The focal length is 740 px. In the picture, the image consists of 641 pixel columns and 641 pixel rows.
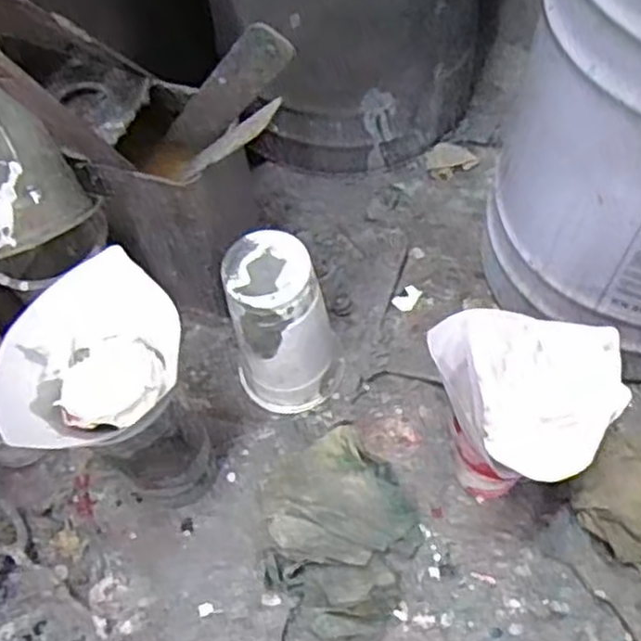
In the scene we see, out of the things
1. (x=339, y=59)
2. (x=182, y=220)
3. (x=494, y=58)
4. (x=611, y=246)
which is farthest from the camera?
(x=494, y=58)

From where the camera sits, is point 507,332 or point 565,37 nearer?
point 565,37

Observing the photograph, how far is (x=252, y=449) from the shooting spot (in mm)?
604

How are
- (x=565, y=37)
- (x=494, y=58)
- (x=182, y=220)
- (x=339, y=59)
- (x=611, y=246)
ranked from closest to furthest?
(x=565, y=37) < (x=611, y=246) < (x=182, y=220) < (x=339, y=59) < (x=494, y=58)

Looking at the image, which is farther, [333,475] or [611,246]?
[333,475]

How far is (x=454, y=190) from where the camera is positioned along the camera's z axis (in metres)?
0.738

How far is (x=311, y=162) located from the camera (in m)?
0.764

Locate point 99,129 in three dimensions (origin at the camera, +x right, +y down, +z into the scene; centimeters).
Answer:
(-16.2, -13.9, 55.2)

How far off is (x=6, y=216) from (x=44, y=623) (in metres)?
0.298

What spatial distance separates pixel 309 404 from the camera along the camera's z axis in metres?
0.630

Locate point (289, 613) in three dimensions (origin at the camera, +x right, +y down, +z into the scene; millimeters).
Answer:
(-22, 215, 533)

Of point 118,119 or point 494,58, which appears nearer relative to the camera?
point 118,119

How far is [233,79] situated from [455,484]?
0.346 meters

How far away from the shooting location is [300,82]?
67.5 centimetres

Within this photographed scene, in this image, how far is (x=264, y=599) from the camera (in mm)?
537

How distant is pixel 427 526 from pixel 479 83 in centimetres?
48.9

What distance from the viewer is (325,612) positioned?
1.611 ft

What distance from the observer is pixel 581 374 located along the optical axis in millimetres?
501

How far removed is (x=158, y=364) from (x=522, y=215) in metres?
0.297

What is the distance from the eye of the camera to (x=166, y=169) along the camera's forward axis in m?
0.583

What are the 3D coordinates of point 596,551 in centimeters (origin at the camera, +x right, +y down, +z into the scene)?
(20.4, 17.1, 54.0)

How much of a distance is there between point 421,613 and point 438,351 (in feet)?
0.658

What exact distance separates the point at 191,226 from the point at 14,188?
0.131m
